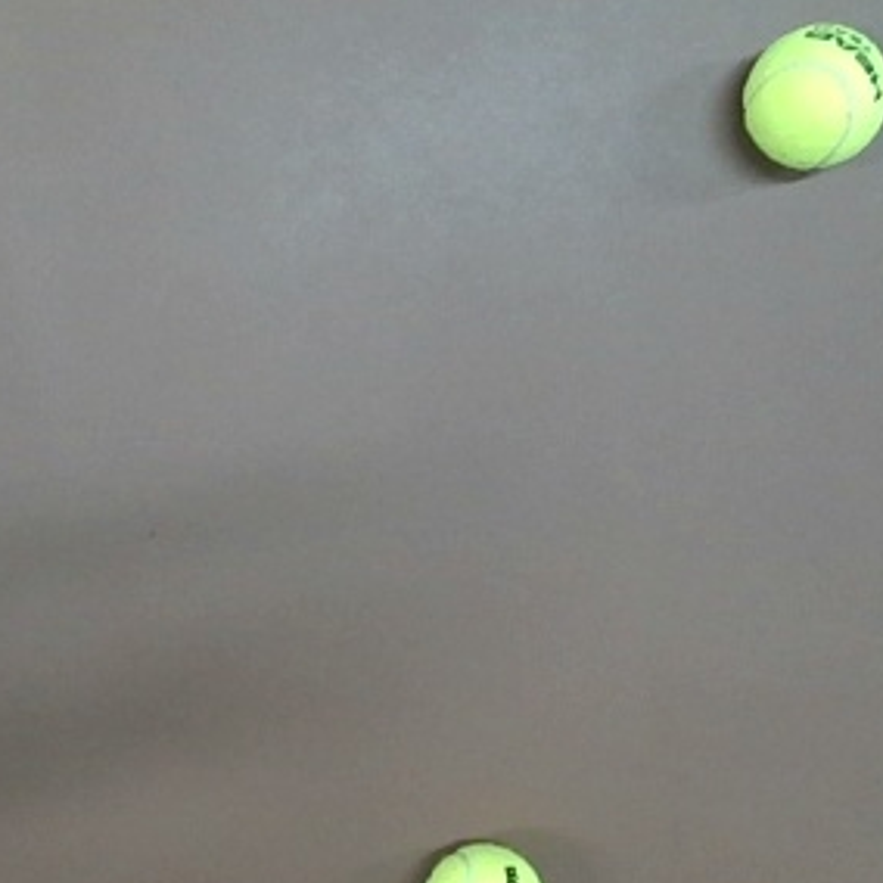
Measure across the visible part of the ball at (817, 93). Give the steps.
Actual span ≈ 6.4 cm
Edges: (817, 26), (817, 166)
Span in pixels = 166 − 26 = 140 px
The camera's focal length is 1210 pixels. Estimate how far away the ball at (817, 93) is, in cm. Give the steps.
Depth = focal length × actual span / span in pixels = 1210 × 6.4 / 140 = 55.3 cm
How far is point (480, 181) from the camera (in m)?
0.619
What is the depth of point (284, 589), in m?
0.662
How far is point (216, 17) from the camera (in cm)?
60.2
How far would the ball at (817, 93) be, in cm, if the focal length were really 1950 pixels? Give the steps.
Depth = focal length × actual span / span in pixels = 1950 × 6.4 / 140 = 89.1 cm
